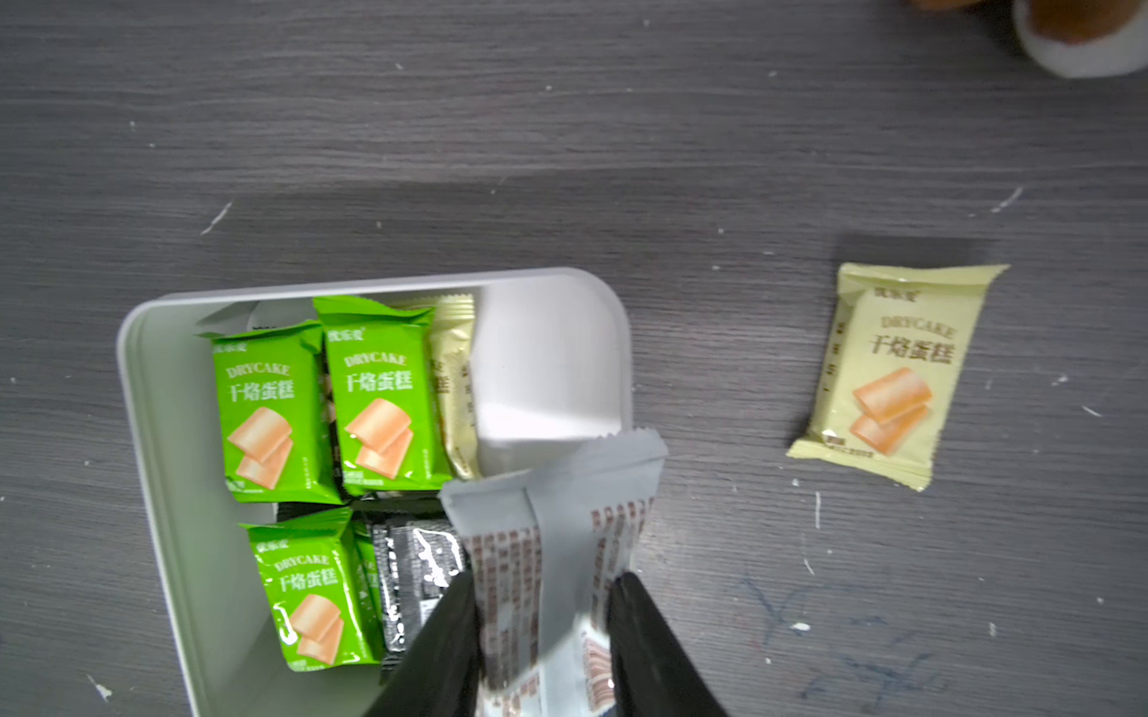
Suppose the pale yellow packet at (906, 312) and the green cookie packet at (269, 364) trade spots. Would the pale yellow packet at (906, 312) then be the one farther left in the image?
(a) no (b) yes
b
Suppose a cable pulls the green cookie packet at (269, 364) and the white packet at (532, 506) toward the lens at the same speed. Does the white packet at (532, 506) arrive first?
(a) yes (b) no
a
If the pale yellow packet at (906, 312) gets picked up only if it is not closer to the camera than the white packet at (532, 506), does the pale yellow packet at (906, 312) get picked up?
(a) yes (b) no
a
Cropping away the lower part of the picture bit by bit, which of the white packet at (532, 506) or the pale yellow packet at (906, 312) is the last to remain?
(a) the white packet (b) the pale yellow packet
b
Would a robot be mistaken if it reported that the green cookie packet at (269, 364) appears left of the pale yellow packet at (906, 312) in the camera image?
(a) no (b) yes
a
